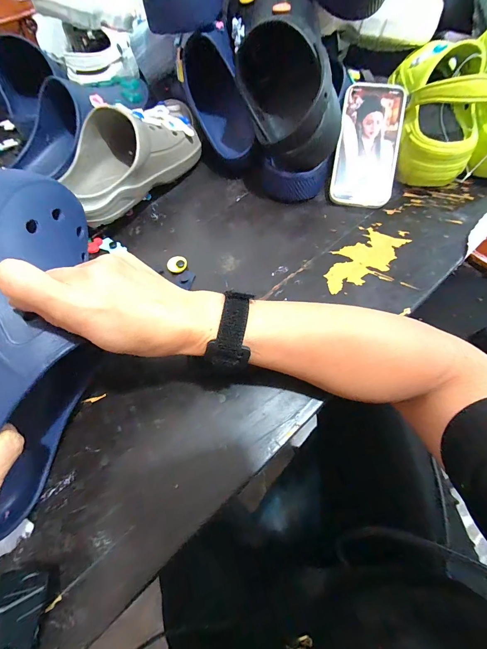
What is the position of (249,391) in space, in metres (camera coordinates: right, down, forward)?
(0.007, 0.069, 0.298)

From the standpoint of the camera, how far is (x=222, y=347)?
225mm

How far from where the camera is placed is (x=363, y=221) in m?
0.40

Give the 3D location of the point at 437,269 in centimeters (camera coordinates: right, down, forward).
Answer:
(24.0, -6.8, 35.7)

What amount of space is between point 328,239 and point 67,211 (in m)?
0.30

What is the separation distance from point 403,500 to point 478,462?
26.9cm

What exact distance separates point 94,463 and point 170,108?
0.51 meters

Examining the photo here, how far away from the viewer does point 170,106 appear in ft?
1.51

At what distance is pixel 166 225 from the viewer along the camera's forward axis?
0.42m

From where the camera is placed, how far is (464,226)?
0.39 metres

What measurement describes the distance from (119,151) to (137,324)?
15.09 inches

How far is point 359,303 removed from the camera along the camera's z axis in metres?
0.34

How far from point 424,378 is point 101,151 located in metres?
0.50

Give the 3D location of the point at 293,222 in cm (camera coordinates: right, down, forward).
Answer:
(7.1, -14.4, 41.0)

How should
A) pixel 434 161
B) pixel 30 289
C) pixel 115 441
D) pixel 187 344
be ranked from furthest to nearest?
pixel 434 161 → pixel 115 441 → pixel 187 344 → pixel 30 289

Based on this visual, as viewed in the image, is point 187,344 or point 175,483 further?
point 175,483

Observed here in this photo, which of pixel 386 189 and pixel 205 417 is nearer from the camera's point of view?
pixel 205 417

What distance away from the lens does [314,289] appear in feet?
1.17

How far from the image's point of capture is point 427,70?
386mm

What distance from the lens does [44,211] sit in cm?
24.9

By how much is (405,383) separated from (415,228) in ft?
0.85

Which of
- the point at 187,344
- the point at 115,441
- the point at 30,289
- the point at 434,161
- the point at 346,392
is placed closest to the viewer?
the point at 30,289

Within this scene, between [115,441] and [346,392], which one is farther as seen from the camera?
[115,441]
